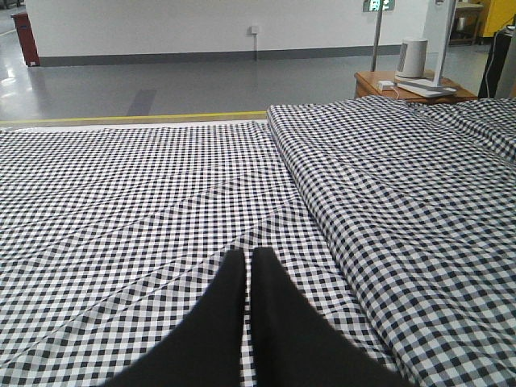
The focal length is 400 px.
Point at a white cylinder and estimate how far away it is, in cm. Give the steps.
Position in the image: (413, 56)
Edge pixels: (409, 76), (415, 38)
Size in pixels = √((415 - 409)² + (76 - 38)²) = 38 px
Actual size ≈ 17.4 cm
Distance from the camera = focal length × actual size / size in pixels = 400 × 17.4 / 38 = 183.2 cm
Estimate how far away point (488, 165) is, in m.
0.940
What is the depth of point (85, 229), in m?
0.909
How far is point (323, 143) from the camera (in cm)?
112.4
